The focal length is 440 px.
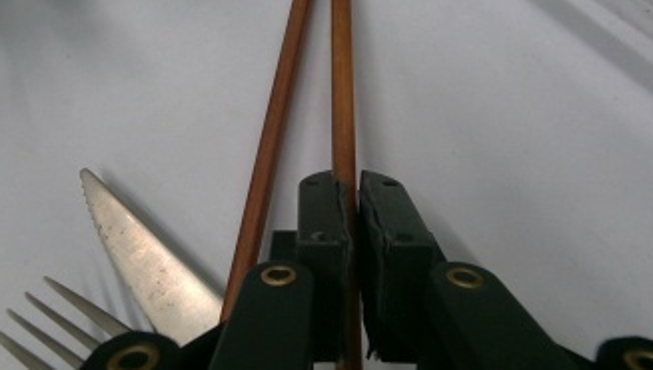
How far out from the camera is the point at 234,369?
0.05 m

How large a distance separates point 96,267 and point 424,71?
0.400 feet

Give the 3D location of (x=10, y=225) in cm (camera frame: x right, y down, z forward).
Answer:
(-10.6, 1.4, 14.0)

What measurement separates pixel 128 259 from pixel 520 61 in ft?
0.45

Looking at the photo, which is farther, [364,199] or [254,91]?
[254,91]

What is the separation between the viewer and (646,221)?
0.388ft

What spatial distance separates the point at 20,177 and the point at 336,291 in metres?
0.14

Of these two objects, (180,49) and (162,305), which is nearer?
(162,305)

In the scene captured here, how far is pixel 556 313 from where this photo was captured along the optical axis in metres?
0.11

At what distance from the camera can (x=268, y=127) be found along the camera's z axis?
0.452ft

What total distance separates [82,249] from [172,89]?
0.207ft

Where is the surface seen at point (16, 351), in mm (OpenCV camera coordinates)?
(-90, 48, 121)

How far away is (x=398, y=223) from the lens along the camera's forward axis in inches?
3.03

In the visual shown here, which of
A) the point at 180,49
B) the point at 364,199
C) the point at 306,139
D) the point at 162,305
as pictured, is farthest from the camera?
the point at 180,49

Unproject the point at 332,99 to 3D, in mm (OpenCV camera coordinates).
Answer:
(2, -27, 139)

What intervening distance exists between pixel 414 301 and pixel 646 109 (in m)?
0.11

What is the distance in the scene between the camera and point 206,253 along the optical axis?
12.8 cm

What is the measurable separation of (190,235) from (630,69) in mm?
144

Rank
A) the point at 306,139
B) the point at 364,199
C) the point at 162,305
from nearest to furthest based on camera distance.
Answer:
the point at 364,199
the point at 162,305
the point at 306,139

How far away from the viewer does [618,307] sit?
111 mm

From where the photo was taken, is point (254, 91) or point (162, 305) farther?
point (254, 91)

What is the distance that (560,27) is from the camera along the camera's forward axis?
0.480 ft

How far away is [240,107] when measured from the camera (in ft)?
0.49
